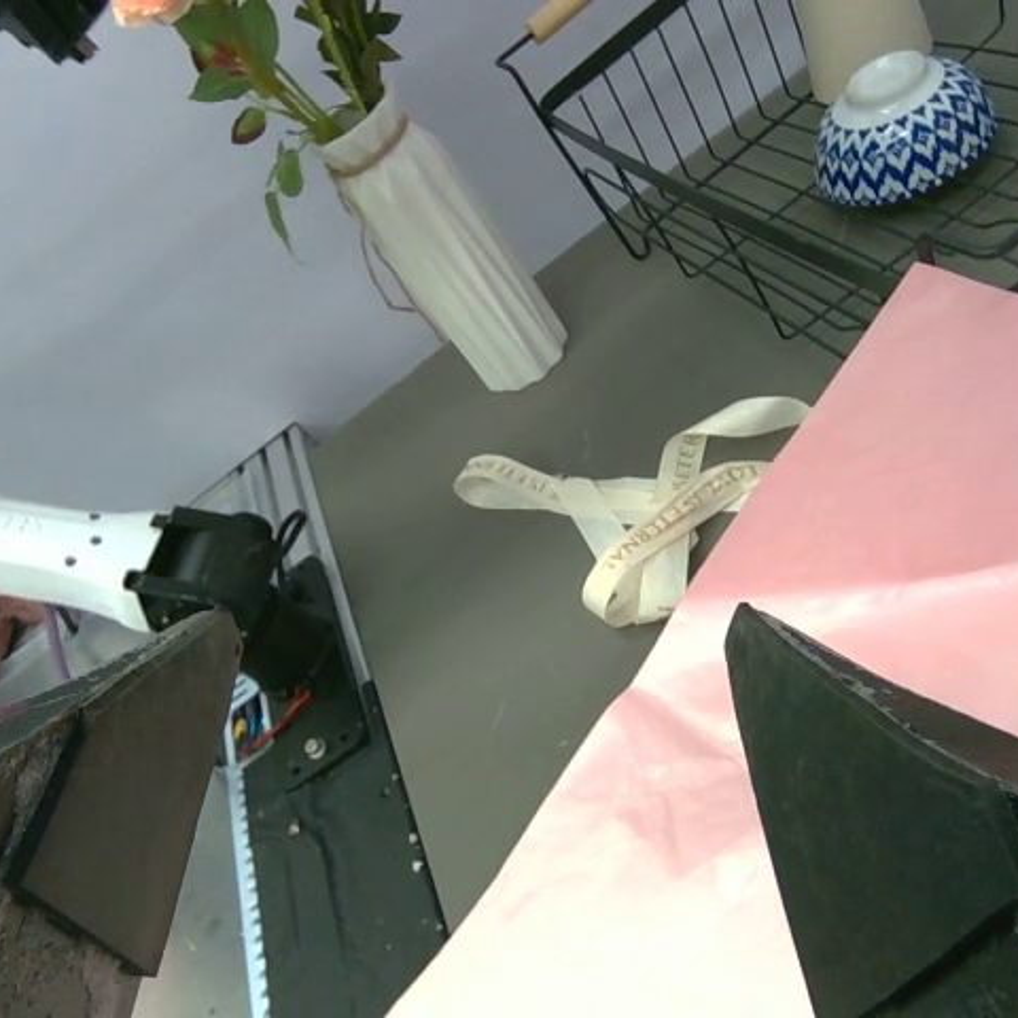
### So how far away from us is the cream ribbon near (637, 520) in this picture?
53.0 cm

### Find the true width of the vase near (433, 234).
7.9 cm

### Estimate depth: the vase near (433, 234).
57.3 cm

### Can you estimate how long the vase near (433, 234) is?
23.4 cm

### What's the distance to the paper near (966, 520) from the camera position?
37.2 cm

